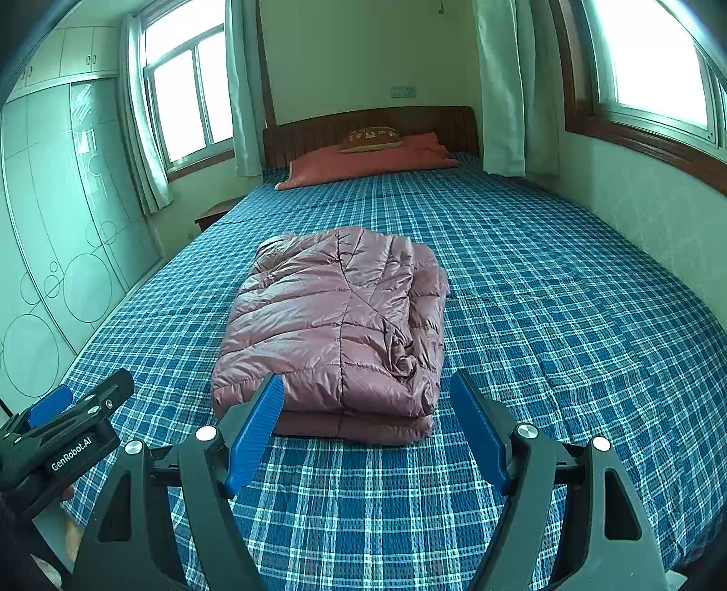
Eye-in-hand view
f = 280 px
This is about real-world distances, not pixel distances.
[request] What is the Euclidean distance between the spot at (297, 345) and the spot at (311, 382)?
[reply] Approximately 5.1 centimetres.
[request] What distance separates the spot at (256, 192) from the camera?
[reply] Approximately 139.8 centimetres.
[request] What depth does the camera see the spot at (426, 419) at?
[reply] Approximately 24.7 centimetres.
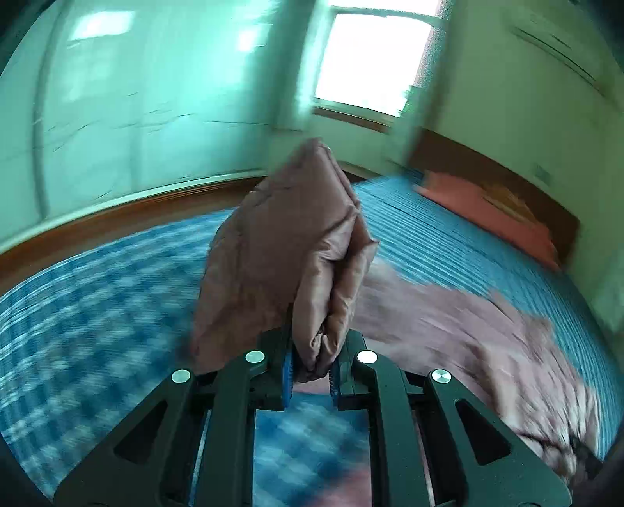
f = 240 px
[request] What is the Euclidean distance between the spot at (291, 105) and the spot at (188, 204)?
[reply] Approximately 116.8 centimetres.
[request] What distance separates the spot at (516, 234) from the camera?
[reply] Approximately 89.2 centimetres.
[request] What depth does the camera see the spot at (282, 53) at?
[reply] Approximately 157.7 centimetres.
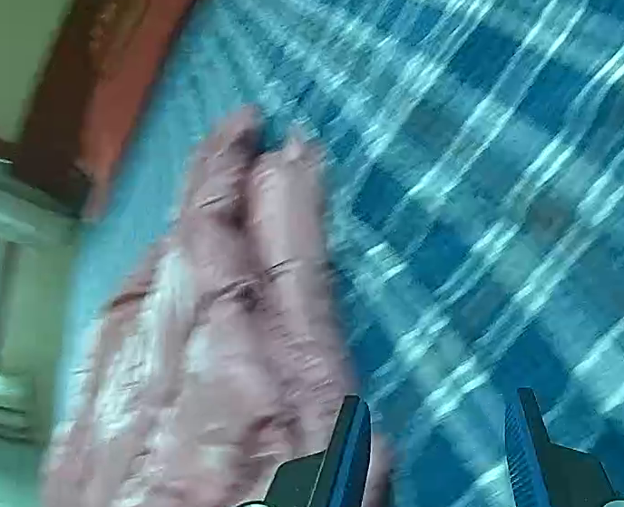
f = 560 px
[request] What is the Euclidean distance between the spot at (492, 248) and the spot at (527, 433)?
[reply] Approximately 7.2 centimetres.
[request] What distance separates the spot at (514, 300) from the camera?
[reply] Approximately 13.9 centimetres.
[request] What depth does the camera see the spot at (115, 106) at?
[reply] Approximately 142.4 centimetres.
